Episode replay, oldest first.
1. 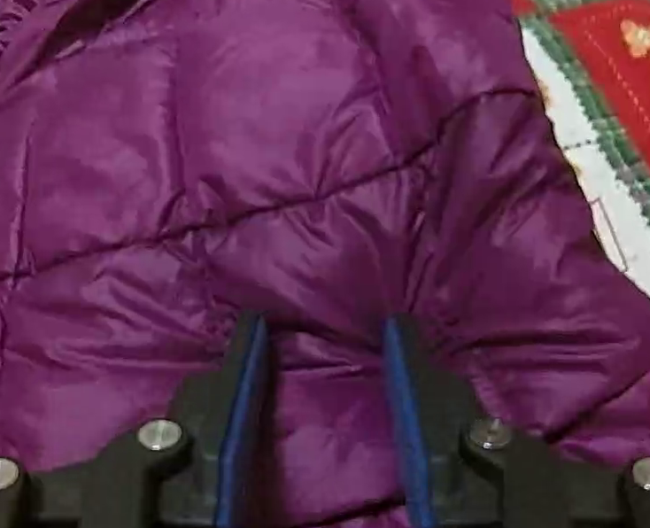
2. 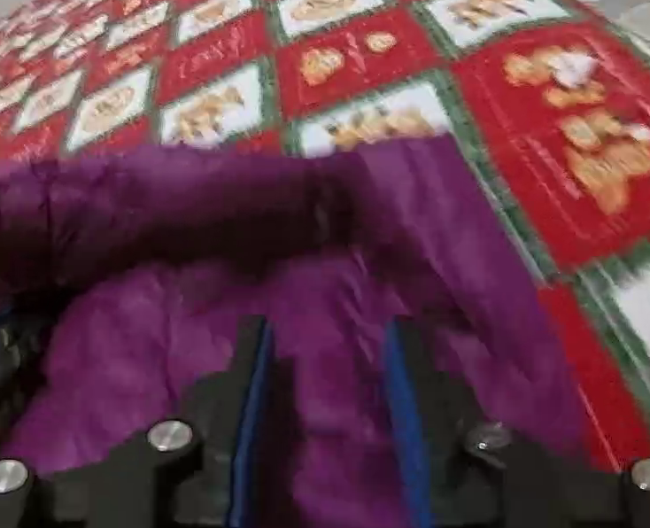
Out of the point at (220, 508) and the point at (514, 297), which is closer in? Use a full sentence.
The point at (220, 508) and the point at (514, 297) differ in depth, and the closer of them is the point at (220, 508).
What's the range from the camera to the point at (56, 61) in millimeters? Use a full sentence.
From the lens, the point at (56, 61) is about 541 millimetres away.
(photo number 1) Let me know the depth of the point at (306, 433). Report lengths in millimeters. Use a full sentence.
The image puts the point at (306, 433) at a depth of 113 millimetres.
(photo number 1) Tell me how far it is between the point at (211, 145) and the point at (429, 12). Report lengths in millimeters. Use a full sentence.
Between the point at (211, 145) and the point at (429, 12), the distance is 74 millimetres.
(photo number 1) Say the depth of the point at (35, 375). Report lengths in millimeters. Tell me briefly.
The point at (35, 375) is at a depth of 129 millimetres.
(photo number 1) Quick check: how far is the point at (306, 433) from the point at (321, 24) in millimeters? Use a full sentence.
The straight-line distance between the point at (306, 433) and the point at (321, 24) is 133 millimetres.
